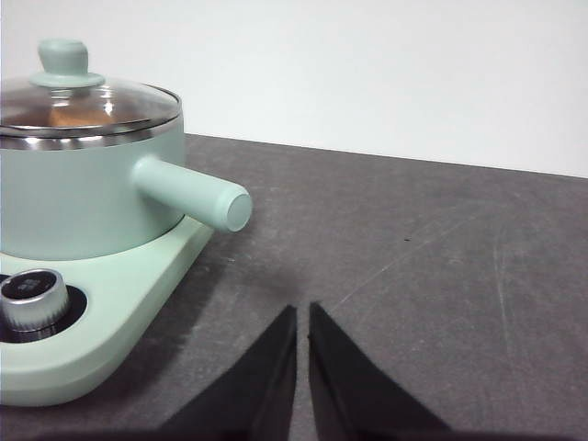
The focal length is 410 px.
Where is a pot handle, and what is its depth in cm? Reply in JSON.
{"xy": [211, 199], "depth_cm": 25.0}
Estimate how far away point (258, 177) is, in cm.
59.2
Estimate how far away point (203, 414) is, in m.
0.070
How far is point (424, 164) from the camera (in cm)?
69.5
